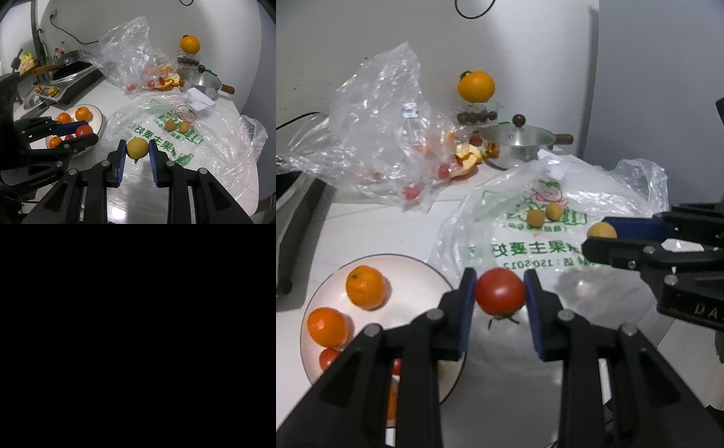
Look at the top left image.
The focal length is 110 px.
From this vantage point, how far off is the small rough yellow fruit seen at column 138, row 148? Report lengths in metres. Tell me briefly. It's about 0.110 meters away.
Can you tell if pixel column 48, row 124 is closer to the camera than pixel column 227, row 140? yep
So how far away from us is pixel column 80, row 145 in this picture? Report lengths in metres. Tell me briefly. Somewhere near 0.120 meters.
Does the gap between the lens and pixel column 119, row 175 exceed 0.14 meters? nope
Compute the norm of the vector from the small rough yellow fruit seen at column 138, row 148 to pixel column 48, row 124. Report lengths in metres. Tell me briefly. Roughly 0.138 meters in a straight line.
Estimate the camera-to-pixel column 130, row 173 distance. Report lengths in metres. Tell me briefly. Depth: 0.179 meters.
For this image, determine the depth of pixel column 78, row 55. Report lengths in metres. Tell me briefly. 0.435 meters, roughly.
